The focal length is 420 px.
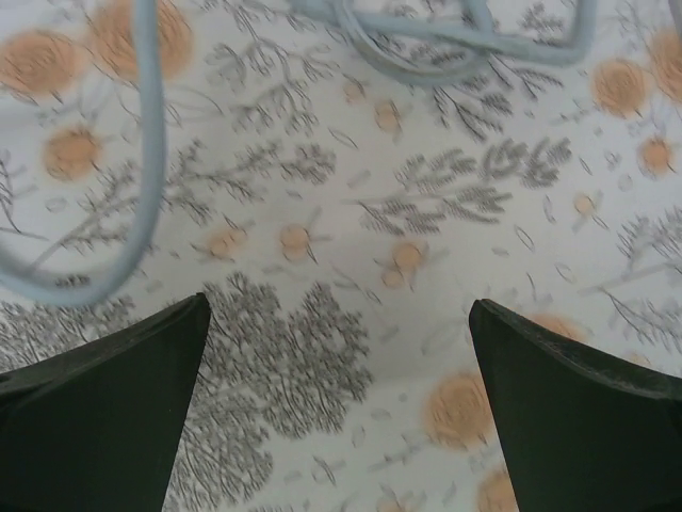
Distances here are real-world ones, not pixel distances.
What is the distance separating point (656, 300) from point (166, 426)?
0.21 metres

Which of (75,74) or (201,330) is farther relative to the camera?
(75,74)

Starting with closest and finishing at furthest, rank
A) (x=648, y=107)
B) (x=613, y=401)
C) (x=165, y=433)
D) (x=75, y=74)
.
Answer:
(x=613, y=401), (x=165, y=433), (x=75, y=74), (x=648, y=107)

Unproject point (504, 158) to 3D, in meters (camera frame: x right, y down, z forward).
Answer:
(0.074, -0.044, 0.191)

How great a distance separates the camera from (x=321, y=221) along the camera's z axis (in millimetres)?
175

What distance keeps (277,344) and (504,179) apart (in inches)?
4.86

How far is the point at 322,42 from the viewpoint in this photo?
0.604 feet

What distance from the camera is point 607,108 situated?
20.4cm

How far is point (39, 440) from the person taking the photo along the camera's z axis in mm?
67

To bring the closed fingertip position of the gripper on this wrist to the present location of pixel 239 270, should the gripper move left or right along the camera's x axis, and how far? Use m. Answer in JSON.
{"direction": "left", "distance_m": 0.040}

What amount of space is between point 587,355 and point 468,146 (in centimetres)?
12.0

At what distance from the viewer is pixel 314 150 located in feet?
0.58

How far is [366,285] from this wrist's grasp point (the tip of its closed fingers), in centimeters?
2.8

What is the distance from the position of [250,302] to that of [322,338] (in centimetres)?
3.2

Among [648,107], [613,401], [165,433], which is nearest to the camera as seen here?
[613,401]

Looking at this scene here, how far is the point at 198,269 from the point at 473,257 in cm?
11.5

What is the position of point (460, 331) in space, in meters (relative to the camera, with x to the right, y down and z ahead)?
(0.050, 0.033, 0.178)

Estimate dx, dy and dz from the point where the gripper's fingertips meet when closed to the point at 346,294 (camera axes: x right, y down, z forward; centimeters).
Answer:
(0.3, -0.2, 2.3)

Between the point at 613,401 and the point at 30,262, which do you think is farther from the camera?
the point at 30,262

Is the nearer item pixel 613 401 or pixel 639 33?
pixel 613 401

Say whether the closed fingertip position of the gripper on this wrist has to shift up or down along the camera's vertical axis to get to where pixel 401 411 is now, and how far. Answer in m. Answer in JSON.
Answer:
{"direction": "down", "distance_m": 0.045}

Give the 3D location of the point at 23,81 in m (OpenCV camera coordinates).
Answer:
(-0.125, -0.068, 0.163)

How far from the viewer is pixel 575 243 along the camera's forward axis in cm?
19.2

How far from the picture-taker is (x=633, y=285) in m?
0.19

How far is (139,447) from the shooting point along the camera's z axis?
0.10 metres

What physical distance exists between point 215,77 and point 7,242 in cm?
10.2

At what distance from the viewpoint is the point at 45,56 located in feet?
0.54
